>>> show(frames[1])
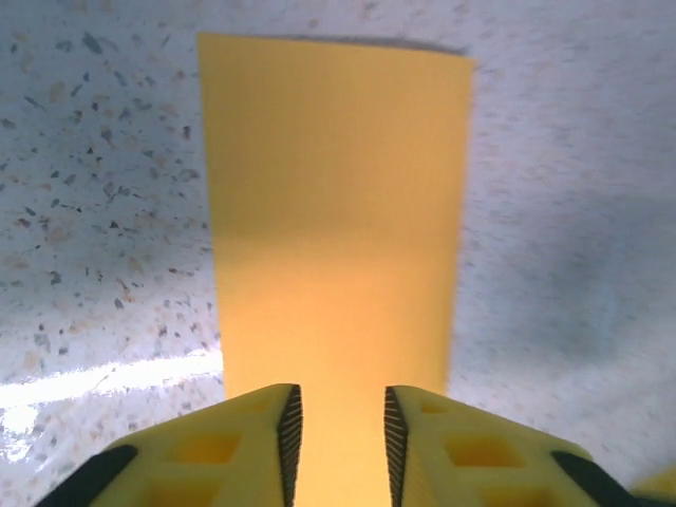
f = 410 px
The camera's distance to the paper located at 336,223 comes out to 0.144 metres.
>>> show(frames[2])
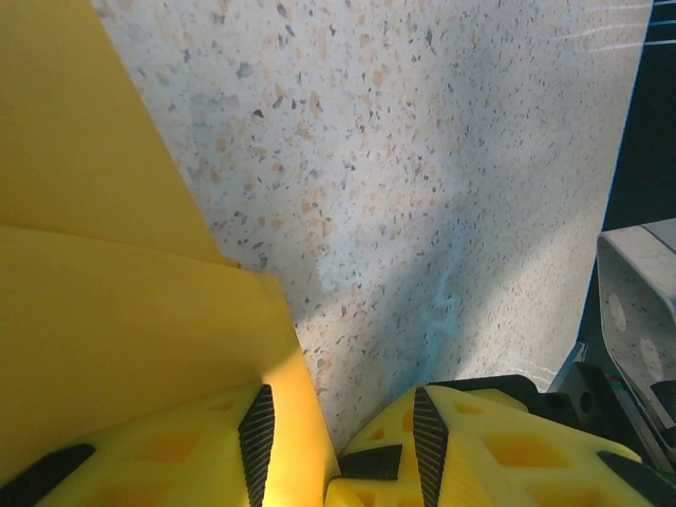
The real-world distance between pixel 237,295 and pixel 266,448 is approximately 0.034 metres.
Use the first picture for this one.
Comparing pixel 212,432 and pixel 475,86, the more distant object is pixel 475,86.
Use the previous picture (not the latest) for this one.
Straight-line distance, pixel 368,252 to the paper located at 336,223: 0.018 metres.
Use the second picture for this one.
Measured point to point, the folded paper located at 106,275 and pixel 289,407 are 0.059 metres apart.
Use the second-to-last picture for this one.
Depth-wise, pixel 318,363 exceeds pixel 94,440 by 0.031 metres.
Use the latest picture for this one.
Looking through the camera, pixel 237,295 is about 0.084 metres away.
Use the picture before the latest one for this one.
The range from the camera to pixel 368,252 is 0.153 metres.
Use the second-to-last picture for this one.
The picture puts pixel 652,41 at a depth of 0.202 metres.
